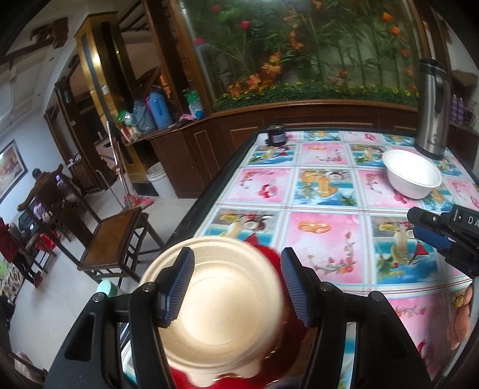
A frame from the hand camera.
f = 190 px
What distance is the wooden chair at pixel column 114, row 239 from the camera at? Give it in mm. No need to be exact. 794 millimeters
Planning a pinch grasp: is the small dark jar at pixel column 276, row 135 narrower than the 110 millimeters finger gap? (yes/no) Yes
Do you think the cream plate at pixel column 215, row 311 or the small dark jar at pixel column 276, row 135 is closer to the camera? The cream plate
